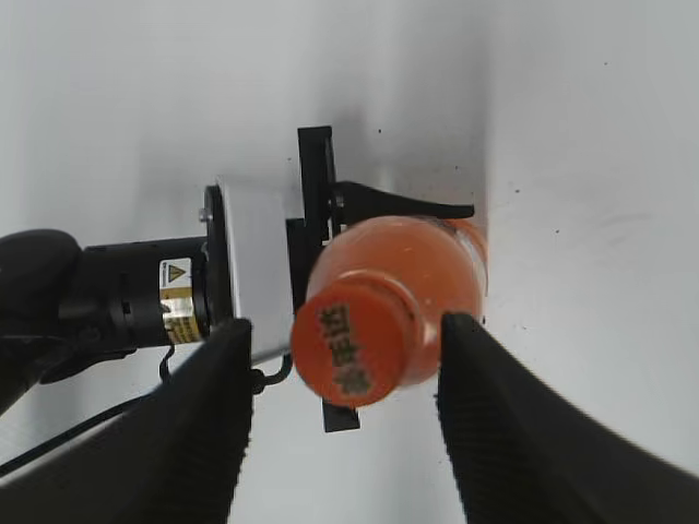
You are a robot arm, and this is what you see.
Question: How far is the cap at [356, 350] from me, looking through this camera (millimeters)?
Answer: 121 mm

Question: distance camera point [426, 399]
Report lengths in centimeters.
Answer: 37 cm

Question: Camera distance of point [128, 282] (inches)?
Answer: 10 in

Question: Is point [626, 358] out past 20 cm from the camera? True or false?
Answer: true

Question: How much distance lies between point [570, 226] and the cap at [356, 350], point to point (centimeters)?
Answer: 26 cm

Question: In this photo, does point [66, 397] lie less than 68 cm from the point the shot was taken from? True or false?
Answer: true

